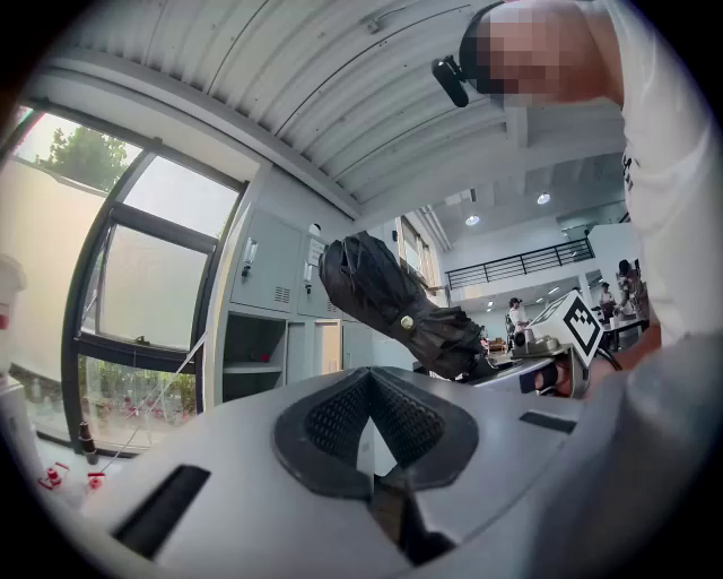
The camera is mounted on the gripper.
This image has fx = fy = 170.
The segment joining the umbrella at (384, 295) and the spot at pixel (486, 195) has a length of 17.5 ft.
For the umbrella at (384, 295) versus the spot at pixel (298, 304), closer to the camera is the umbrella at (384, 295).
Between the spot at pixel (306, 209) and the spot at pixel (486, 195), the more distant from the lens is the spot at pixel (486, 195).
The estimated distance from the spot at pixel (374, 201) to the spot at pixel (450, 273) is 15.3 ft.
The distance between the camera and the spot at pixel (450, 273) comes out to 18.1 ft.
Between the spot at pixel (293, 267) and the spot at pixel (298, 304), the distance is 0.6 ft.
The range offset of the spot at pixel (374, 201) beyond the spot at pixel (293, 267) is 3.7 ft.
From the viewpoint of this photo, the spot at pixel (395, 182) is 5.6 ft away.
